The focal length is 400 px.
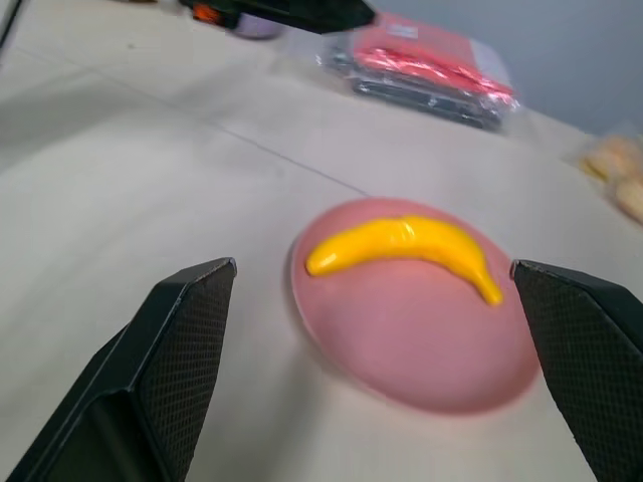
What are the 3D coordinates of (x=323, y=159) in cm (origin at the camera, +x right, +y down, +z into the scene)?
(0.7, -9.5, 45.9)

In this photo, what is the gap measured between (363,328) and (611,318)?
0.725 feet

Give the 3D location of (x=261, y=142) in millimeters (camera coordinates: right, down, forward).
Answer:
(-63, -112, 448)

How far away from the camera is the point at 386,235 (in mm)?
317

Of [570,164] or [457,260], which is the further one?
[570,164]

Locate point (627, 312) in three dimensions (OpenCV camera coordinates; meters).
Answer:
(0.052, 0.012, 0.065)

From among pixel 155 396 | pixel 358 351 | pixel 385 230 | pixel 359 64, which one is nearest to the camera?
pixel 155 396

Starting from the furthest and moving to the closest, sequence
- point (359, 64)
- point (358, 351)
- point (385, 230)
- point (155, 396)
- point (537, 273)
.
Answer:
point (359, 64)
point (385, 230)
point (358, 351)
point (537, 273)
point (155, 396)

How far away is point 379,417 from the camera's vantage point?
24.0cm

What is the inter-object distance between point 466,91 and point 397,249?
299 millimetres

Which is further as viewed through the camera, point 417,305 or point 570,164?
point 570,164

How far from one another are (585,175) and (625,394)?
0.622 metres

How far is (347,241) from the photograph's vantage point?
0.307 m

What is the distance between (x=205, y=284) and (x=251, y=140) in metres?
0.389

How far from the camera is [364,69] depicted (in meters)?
0.495

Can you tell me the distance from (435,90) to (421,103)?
0.028 meters

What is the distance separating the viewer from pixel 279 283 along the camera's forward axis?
0.299 meters

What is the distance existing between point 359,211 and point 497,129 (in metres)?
0.379

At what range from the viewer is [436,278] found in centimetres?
33.3

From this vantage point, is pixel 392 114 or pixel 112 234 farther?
pixel 392 114

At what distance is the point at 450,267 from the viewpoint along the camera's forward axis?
0.331 m

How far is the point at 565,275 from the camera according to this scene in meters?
0.079

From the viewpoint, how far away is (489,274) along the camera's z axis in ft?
1.066
